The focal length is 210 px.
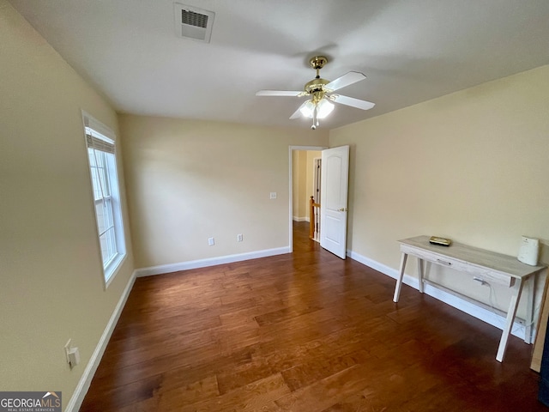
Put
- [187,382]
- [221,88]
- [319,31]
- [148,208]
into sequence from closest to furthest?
1. [319,31]
2. [187,382]
3. [221,88]
4. [148,208]

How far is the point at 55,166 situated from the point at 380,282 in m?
3.63

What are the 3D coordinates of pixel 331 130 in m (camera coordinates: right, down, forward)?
(1.11, -1.48, 4.18)

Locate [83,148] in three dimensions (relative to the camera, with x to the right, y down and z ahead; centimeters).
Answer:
(-158, -48, 178)

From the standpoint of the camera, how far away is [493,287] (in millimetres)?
2170

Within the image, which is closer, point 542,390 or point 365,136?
point 542,390

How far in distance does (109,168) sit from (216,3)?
2.38 meters

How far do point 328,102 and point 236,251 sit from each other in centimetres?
292

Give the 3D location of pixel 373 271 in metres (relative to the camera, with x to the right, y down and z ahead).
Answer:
(1.58, 1.05, 3.43)

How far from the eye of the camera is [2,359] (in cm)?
91

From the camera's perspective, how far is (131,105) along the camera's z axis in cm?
259

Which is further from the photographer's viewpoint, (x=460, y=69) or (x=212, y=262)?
(x=212, y=262)

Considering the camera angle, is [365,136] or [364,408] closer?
[364,408]

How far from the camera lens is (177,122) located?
3215 millimetres

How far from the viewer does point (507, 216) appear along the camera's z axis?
204 cm

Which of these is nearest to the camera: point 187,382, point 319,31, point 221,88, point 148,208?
point 319,31

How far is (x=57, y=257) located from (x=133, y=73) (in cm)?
152

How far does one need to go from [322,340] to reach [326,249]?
253cm

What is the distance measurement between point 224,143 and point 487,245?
358 cm

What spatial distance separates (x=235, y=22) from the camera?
1233 mm

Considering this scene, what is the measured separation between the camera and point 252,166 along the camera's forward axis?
3.75m

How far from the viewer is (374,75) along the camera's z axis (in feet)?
6.19

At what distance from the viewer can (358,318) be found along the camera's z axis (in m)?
2.31
